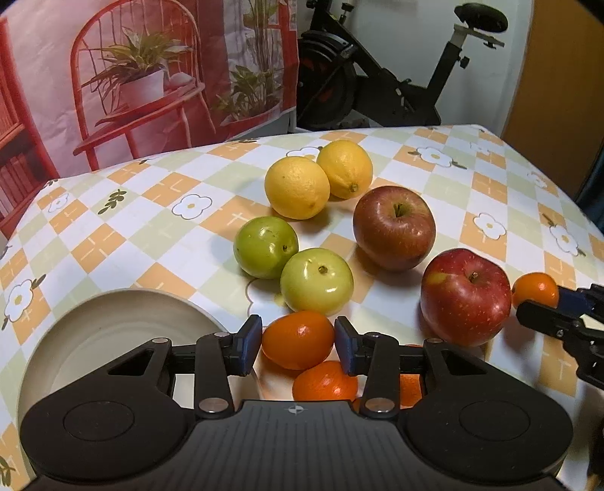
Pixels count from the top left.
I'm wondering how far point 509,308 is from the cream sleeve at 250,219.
I'd need a view that shows the cream sleeve, and this one doesn't.
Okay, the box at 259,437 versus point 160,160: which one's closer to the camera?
I can't see the box here.
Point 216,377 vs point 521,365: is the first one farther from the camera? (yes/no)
no
